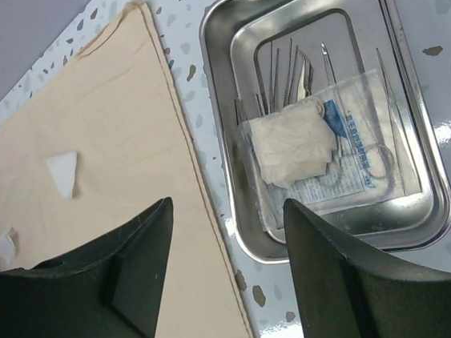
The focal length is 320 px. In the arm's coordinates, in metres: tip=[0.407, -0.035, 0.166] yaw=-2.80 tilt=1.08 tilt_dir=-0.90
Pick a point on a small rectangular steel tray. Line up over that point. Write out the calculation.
Small rectangular steel tray: pixel (344, 9)
Where the gripper would land: (317, 204)
Offset right in the picture ≈ 0.031 m
Offset up in the picture ≈ 0.170 m
Picture right, in the arm's axes = (cos(yaw), sin(yaw)) = (cos(-2.80), sin(-2.80)) = (-0.942, -0.335)
Picture up, in the arm's axes = (-sin(yaw), cos(yaw)) = (0.335, -0.942)
Move = offset right * picture right + offset up * picture up = 0.031 * (-0.942, -0.335) + 0.170 * (0.335, -0.942) = (0.028, -0.171) m
New position = tip + move = (0.407, -0.035) + (0.028, -0.171) = (0.435, -0.206) m
Distance to move = sqrt(0.028^2 + (-0.171)^2) = 0.173 m
Lined up before moving (within 0.02 m)? 0.173 >= 0.02, so no
